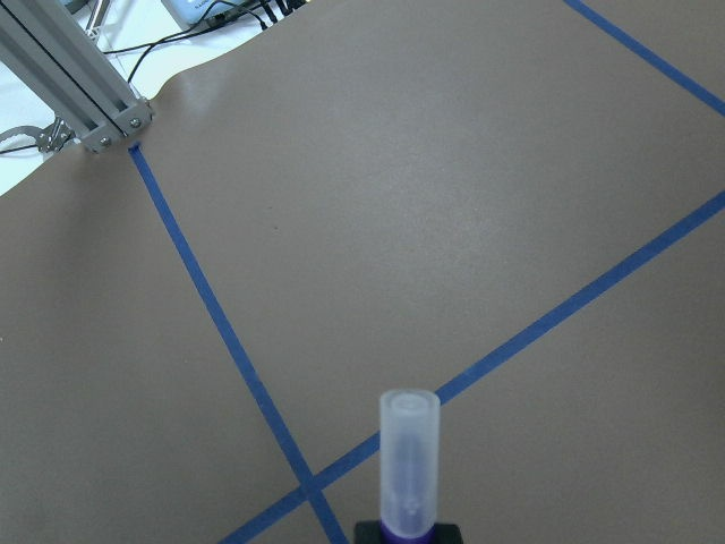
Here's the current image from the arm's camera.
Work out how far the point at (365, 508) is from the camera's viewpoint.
323 millimeters

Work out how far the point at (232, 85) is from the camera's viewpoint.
505 millimeters

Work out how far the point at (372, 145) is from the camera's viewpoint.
438 millimeters

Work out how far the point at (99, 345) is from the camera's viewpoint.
415 millimeters

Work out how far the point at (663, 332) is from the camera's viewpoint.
328 millimeters

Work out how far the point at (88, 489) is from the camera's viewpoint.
366 millimeters

